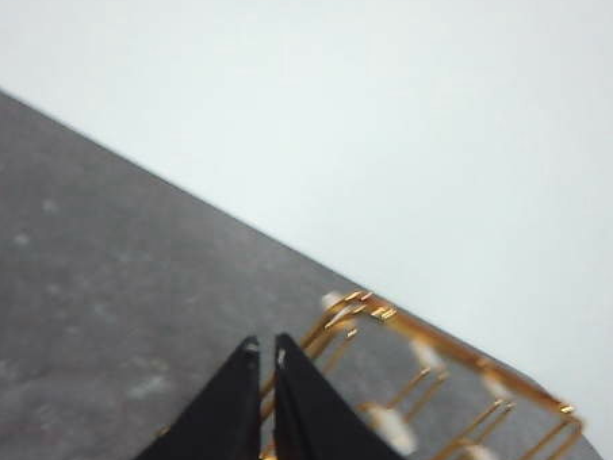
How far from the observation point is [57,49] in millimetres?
660

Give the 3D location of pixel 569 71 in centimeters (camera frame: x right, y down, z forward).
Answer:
(34.1, -20.8, 82.2)

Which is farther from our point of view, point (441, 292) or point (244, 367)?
point (441, 292)

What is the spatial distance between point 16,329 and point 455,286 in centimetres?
70.1

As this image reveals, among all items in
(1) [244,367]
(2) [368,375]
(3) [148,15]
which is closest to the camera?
(1) [244,367]

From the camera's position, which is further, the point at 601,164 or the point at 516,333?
the point at 516,333

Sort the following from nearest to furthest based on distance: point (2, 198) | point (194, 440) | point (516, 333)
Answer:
point (194, 440), point (2, 198), point (516, 333)

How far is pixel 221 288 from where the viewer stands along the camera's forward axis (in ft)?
2.093

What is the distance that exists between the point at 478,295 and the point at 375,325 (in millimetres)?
209

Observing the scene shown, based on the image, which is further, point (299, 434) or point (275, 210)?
point (275, 210)

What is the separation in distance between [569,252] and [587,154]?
16.0 cm

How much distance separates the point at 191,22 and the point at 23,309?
39.8 centimetres

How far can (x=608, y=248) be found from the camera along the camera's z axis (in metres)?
0.978

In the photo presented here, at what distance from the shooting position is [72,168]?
2.062 feet

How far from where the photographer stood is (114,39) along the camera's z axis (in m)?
0.670

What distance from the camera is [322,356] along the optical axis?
0.671m

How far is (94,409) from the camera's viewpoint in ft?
1.287

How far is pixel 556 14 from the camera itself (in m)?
0.780

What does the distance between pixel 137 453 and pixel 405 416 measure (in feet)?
1.249

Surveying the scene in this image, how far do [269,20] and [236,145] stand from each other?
0.160 metres

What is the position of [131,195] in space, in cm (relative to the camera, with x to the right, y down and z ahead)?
(-19.4, -3.8, 67.0)

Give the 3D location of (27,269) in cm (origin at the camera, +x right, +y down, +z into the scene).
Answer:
(-21.0, 3.0, 45.4)

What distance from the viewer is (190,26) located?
0.683m
